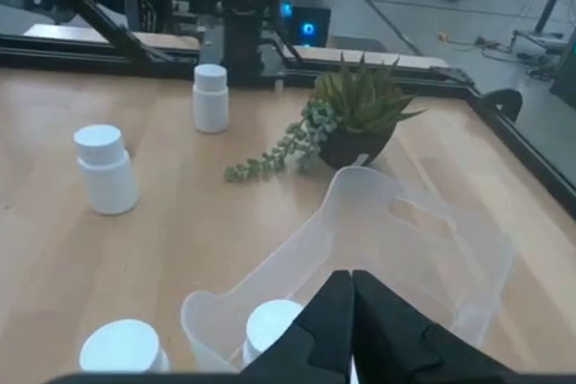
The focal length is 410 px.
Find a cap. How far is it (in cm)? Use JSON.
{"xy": [120, 349], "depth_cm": 20.0}
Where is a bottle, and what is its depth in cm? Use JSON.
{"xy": [210, 93], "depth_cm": 46.4}
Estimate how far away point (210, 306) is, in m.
0.255
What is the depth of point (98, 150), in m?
0.327
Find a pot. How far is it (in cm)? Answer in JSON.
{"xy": [348, 147], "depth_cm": 43.7}
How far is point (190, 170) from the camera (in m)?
0.433
